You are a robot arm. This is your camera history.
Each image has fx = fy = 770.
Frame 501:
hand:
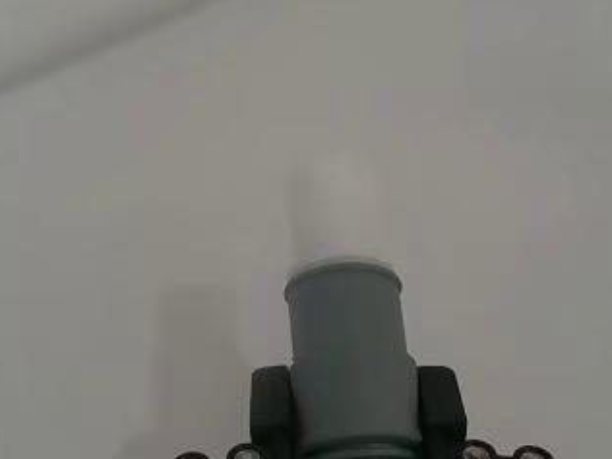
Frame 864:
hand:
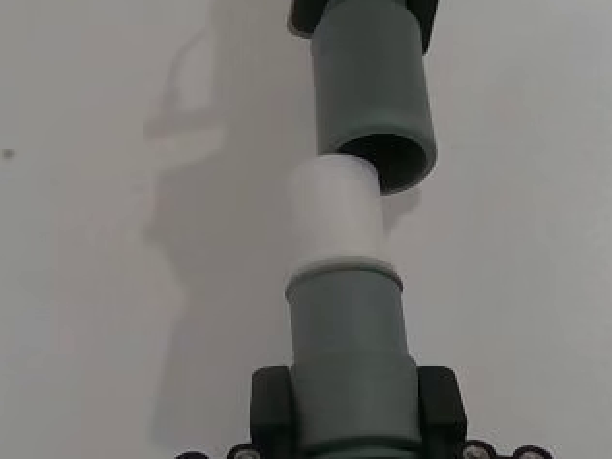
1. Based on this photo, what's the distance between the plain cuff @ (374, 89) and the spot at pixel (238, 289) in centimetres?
Approximately 12.0 centimetres.
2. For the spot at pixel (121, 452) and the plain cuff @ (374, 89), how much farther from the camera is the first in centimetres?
Approximately 7.2 centimetres.
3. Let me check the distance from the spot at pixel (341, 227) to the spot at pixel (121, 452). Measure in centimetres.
Approximately 13.0 centimetres.
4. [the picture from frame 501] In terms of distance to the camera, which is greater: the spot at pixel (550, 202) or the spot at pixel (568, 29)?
The spot at pixel (568, 29).
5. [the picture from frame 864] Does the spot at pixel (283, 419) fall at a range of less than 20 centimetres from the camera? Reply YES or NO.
YES.
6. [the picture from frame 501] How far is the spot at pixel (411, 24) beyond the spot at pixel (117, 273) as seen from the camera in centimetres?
Approximately 6.1 centimetres.
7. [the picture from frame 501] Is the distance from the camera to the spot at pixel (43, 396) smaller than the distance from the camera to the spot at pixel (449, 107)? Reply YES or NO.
YES.
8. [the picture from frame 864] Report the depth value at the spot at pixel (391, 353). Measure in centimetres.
Approximately 15.8 centimetres.
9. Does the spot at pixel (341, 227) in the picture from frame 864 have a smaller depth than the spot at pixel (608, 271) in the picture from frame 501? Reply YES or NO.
YES.
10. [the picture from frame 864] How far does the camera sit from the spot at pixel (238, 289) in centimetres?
Approximately 27.6 centimetres.
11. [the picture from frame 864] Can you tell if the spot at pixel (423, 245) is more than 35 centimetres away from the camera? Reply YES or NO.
NO.
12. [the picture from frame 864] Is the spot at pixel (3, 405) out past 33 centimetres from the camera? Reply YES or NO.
NO.
